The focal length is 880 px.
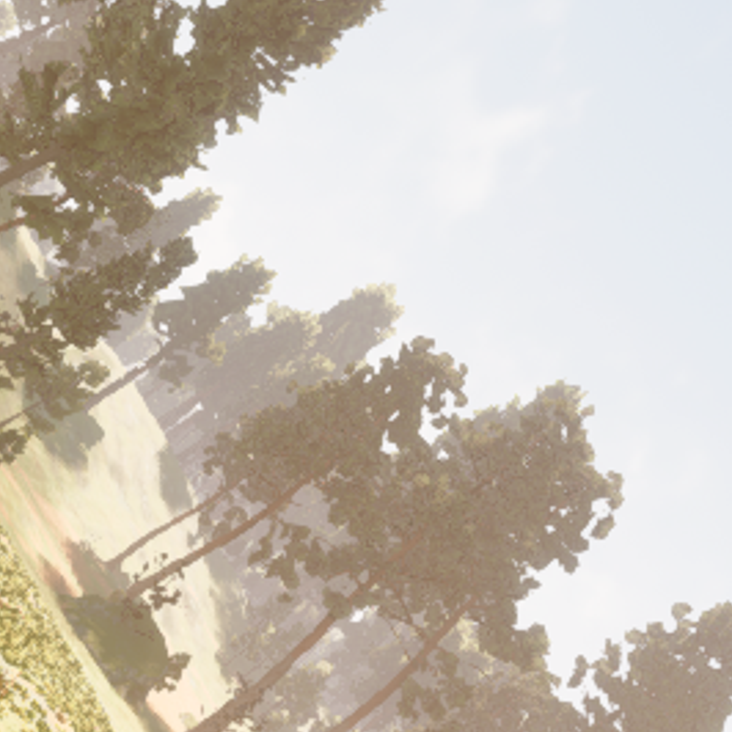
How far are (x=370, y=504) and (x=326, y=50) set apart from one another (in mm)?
29105

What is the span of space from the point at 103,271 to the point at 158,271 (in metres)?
3.29

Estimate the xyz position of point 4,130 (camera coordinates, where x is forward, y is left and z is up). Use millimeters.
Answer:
(45264, 20045, 13055)

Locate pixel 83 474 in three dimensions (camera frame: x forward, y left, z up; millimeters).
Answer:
(77976, 25989, -9610)

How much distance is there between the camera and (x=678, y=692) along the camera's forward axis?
76.8m

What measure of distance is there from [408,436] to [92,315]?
23864 millimetres

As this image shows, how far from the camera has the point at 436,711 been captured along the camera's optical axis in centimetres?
6218

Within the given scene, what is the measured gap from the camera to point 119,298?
5184 centimetres

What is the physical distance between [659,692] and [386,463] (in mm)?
31650

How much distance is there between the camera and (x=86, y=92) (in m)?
46.6

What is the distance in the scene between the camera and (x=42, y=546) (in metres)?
52.0

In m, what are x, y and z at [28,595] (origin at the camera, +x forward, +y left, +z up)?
(32.31, 12.82, -8.52)

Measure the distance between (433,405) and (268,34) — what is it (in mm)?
28592

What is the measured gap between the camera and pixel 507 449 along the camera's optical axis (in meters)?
65.0

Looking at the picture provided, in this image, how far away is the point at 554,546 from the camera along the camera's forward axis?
2733 inches

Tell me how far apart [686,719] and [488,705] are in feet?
50.5

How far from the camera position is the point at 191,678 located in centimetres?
7681

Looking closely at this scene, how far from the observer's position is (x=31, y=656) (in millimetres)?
26280
